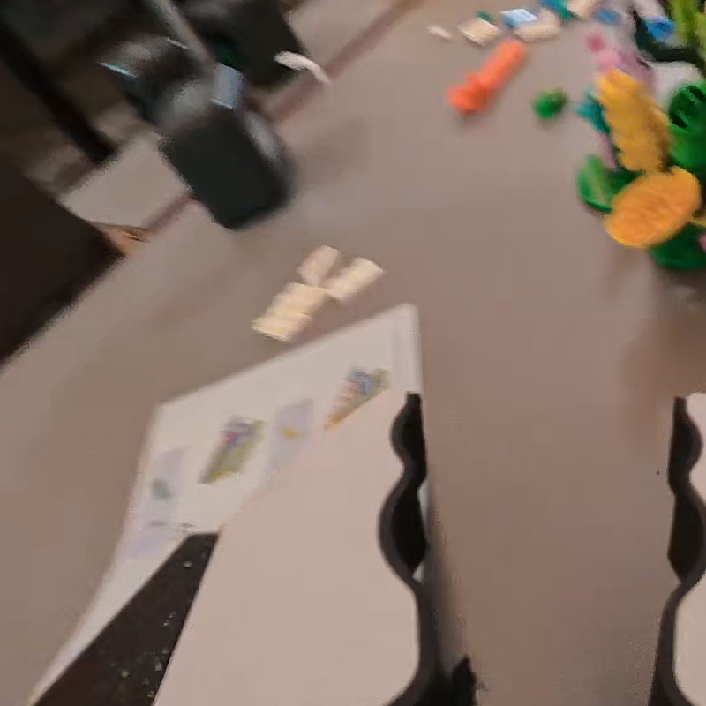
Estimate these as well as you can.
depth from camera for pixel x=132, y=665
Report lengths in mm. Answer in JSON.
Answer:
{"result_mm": 79}
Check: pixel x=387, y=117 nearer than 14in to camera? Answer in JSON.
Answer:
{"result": false}
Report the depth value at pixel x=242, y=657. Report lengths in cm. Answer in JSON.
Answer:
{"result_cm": 7.7}
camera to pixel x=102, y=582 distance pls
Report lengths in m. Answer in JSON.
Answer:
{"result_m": 0.285}
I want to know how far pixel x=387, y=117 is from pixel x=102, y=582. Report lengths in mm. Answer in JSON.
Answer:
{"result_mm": 323}
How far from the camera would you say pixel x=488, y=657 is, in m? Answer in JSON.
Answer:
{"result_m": 0.177}
